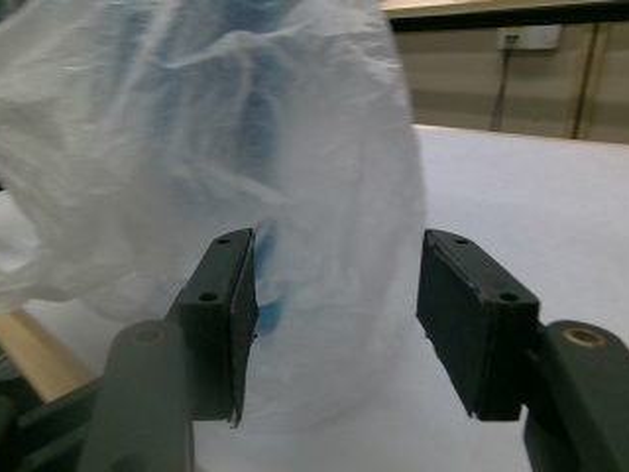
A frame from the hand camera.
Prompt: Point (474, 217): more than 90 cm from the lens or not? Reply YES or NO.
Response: NO

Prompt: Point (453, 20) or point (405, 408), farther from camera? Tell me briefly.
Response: Point (453, 20), I'd say.

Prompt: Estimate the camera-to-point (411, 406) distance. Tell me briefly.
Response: Depth: 22.9 cm.

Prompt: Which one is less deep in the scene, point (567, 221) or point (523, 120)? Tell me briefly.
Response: Point (567, 221) is closest.

